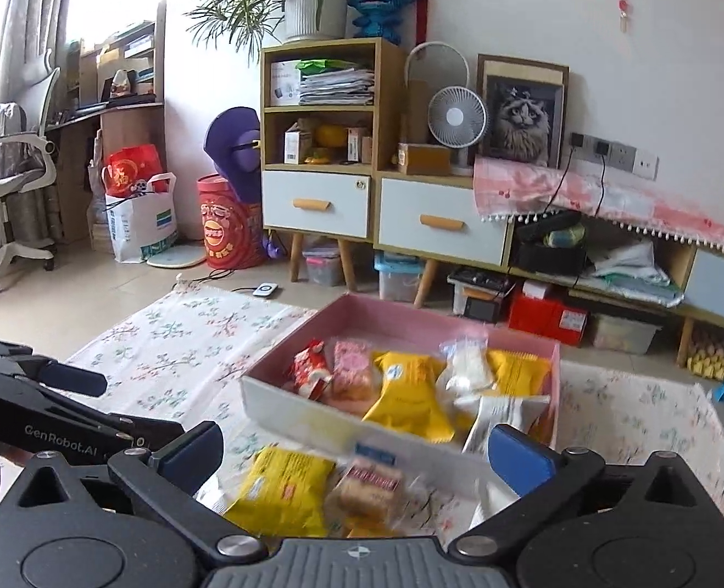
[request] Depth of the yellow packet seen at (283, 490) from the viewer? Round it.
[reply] The estimated depth of the yellow packet seen at (283, 490) from the camera is 24cm.
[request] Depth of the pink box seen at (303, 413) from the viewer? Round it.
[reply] The estimated depth of the pink box seen at (303, 413) from the camera is 30cm.
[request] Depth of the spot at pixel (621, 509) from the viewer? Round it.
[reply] The estimated depth of the spot at pixel (621, 509) from the camera is 6cm.
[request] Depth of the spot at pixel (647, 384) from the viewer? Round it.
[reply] The estimated depth of the spot at pixel (647, 384) from the camera is 40cm.
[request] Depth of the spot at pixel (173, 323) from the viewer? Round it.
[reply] The estimated depth of the spot at pixel (173, 323) from the camera is 50cm.
